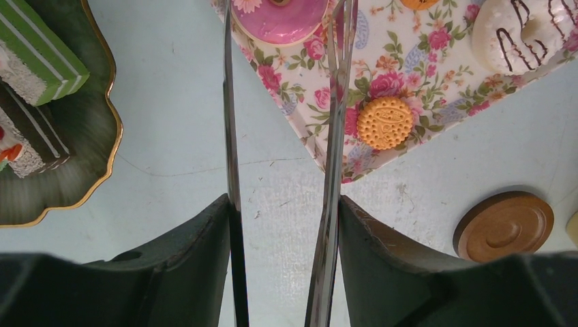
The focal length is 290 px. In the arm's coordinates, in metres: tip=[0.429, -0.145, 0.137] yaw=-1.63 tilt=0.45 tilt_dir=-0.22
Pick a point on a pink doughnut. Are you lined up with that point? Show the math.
Pink doughnut: pixel (277, 22)
Where the gripper would land: (276, 124)
Error right in the image ≈ 0.001 m
Error up in the image ≈ 0.082 m
Image right, in the arm's axes = (cos(yaw), sin(yaw)) = (cos(-1.63), sin(-1.63)) = (-0.059, -0.998)
Image up, in the arm's axes = (-sin(yaw), cos(yaw)) = (0.998, -0.059)
Move = error right × image right + error up × image up = 0.001 × (-0.059, -0.998) + 0.082 × (0.998, -0.059) = (0.082, -0.006) m
Goal = tip + move = (0.429, -0.145) + (0.082, -0.006) = (0.511, -0.151) m
Distance to move = √(0.082² + (-0.006)²) = 0.082 m
Lined up (within 0.02 m)? 0.082 ≥ 0.02, so no
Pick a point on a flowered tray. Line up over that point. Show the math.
Flowered tray: pixel (416, 65)
Where the gripper would land: (276, 124)
Error right in the image ≈ 0.117 m
Error up in the image ≈ 0.051 m
Image right, in the arm's axes = (cos(yaw), sin(yaw)) = (cos(-1.63), sin(-1.63)) = (-0.059, -0.998)
Image up, in the arm's axes = (-sin(yaw), cos(yaw)) = (0.998, -0.059)
Move = error right × image right + error up × image up = 0.117 × (-0.059, -0.998) + 0.051 × (0.998, -0.059) = (0.044, -0.120) m
Goal = tip + move = (0.429, -0.145) + (0.044, -0.120) = (0.473, -0.265) m
Distance to move = √(0.044² + (-0.120)²) = 0.128 m
Lined up before moving (within 0.02 m)? 0.128 ≥ 0.02, so no
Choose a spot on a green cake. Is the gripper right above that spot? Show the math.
Green cake: pixel (43, 71)
Where the gripper would land: (276, 124)
Error right in the image ≈ -0.146 m
Error up in the image ≈ 0.054 m
Image right, in the arm's axes = (cos(yaw), sin(yaw)) = (cos(-1.63), sin(-1.63)) = (-0.059, -0.998)
Image up, in the arm's axes = (-sin(yaw), cos(yaw)) = (0.998, -0.059)
Move = error right × image right + error up × image up = -0.146 × (-0.059, -0.998) + 0.054 × (0.998, -0.059) = (0.063, 0.143) m
Goal = tip + move = (0.429, -0.145) + (0.063, 0.143) = (0.492, -0.002) m
Distance to move = √(0.063² + 0.143²) = 0.156 m
Lined up (within 0.02 m)? 0.156 ≥ 0.02, so no
